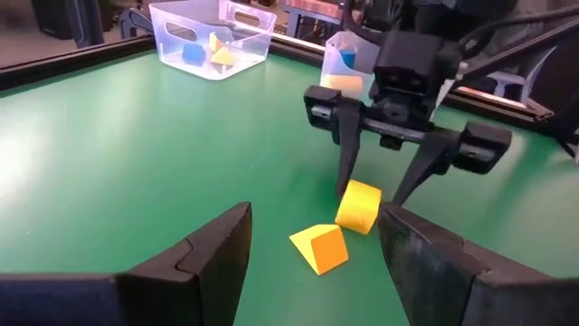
Input: To pick up the yellow wedge-shaped block located at (320, 244), how wide is it across? Tell me briefly.
Output: Maybe 1.3 inches.
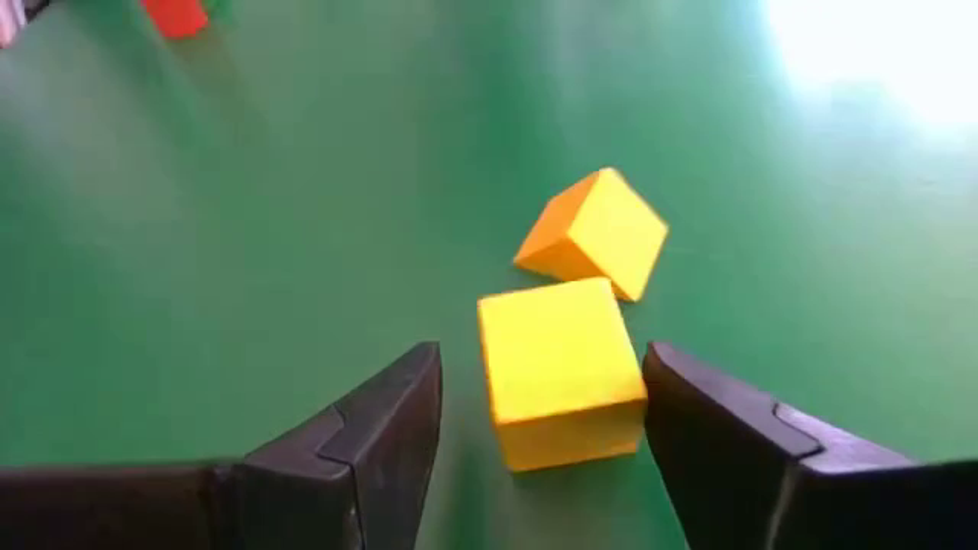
Input: To pick up the yellow block located at (558, 353), how wide is it across? Tell me briefly.
Output: Maybe 1.2 inches.
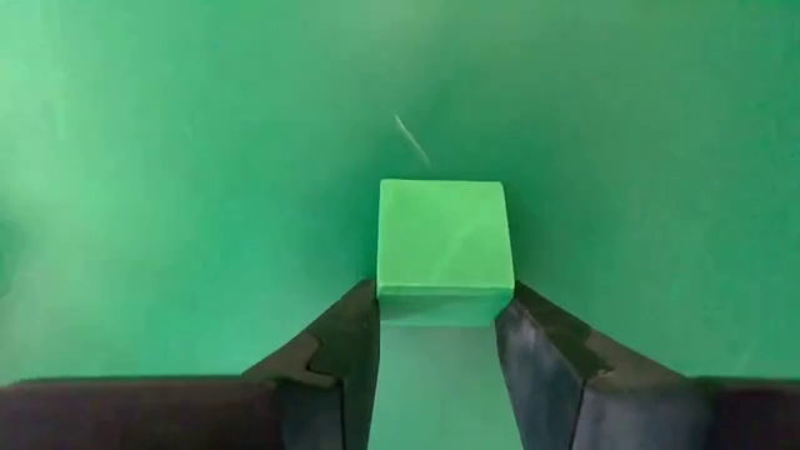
Input: To pick up the small green cube-shaped block, how wide is it across? Tell me briefly.
Output: Maybe 1.2 inches.
